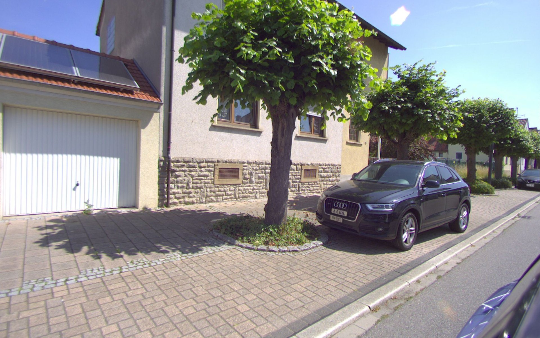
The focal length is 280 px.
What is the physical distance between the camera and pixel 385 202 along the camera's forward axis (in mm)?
4782

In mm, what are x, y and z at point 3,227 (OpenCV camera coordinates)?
(-4567, 1024, 4845)

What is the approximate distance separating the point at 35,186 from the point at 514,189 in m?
23.6

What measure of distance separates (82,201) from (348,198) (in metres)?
5.89

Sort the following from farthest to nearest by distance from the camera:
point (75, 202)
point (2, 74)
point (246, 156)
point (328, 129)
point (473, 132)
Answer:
point (473, 132) → point (328, 129) → point (246, 156) → point (75, 202) → point (2, 74)

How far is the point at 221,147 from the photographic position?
842 centimetres

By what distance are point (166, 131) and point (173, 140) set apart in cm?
30

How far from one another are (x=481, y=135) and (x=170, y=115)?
50.1 feet

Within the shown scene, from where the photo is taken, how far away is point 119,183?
688 cm

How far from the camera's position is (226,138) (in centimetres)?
852

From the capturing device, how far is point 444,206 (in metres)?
5.82

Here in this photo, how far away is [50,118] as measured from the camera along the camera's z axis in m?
5.96

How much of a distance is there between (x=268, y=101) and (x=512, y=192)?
17.8 m

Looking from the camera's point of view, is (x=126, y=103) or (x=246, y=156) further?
(x=246, y=156)

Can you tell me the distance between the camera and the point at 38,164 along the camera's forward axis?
19.2 ft

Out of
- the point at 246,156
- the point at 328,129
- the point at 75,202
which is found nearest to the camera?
the point at 75,202

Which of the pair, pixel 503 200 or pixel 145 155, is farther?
pixel 503 200

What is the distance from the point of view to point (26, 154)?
18.8 ft

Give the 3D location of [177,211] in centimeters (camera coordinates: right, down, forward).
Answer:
(-217, 108, 678)

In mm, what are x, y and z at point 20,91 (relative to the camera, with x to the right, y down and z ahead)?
(-4779, -1386, 5423)

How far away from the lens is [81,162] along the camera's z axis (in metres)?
6.34

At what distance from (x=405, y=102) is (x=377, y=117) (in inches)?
35.2
